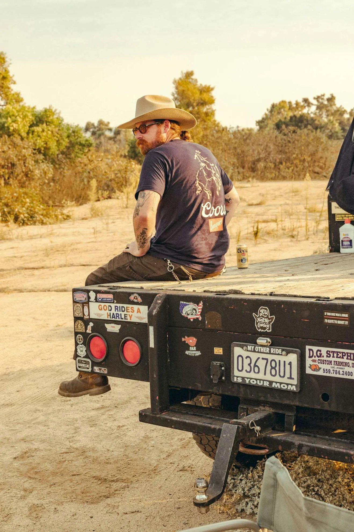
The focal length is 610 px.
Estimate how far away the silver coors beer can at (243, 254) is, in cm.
448.4
